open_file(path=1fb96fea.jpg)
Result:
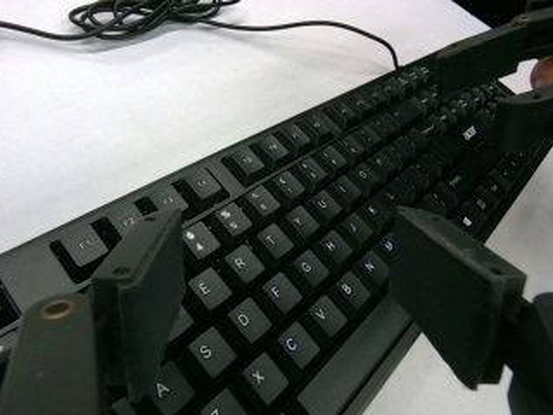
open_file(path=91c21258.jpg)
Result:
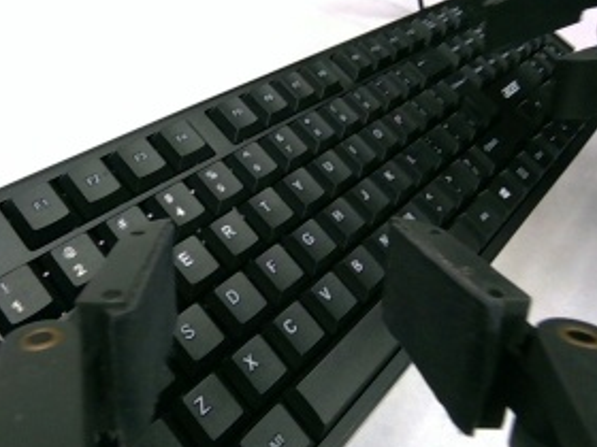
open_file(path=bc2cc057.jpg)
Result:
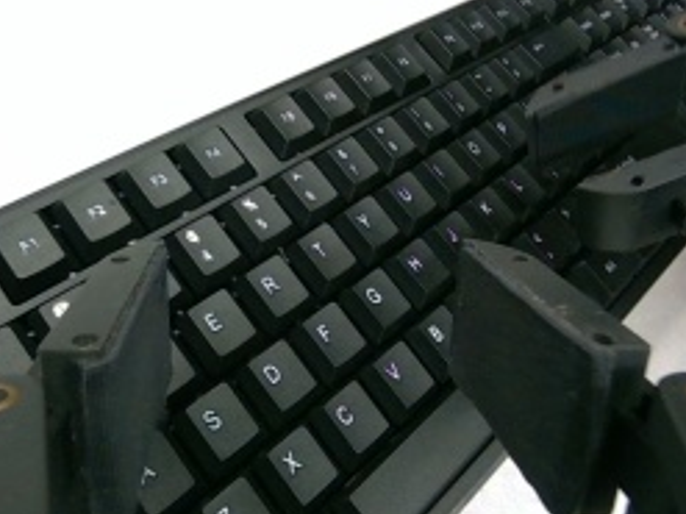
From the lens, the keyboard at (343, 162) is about 18.5 centimeters away.
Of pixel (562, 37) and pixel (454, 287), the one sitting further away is pixel (562, 37).
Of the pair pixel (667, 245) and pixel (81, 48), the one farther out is pixel (667, 245).
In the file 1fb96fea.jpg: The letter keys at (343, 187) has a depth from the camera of 20.2 centimeters.
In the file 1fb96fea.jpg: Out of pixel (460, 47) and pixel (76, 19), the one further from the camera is pixel (76, 19).
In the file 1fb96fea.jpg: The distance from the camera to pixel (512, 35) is 18.5 centimeters.
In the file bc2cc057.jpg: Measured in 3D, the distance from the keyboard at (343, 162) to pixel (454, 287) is 5.0 centimeters.
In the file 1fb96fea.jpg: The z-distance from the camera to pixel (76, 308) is 6.3 centimeters.
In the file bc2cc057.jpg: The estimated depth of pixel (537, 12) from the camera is 26.6 centimeters.
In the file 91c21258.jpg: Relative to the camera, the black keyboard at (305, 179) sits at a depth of 18.4 centimeters.
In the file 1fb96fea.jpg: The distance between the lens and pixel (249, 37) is 29.5 centimeters.
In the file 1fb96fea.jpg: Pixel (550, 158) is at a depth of 34.4 centimeters.
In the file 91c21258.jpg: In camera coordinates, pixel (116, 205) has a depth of 14.8 centimeters.
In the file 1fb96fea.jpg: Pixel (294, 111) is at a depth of 26.2 centimeters.
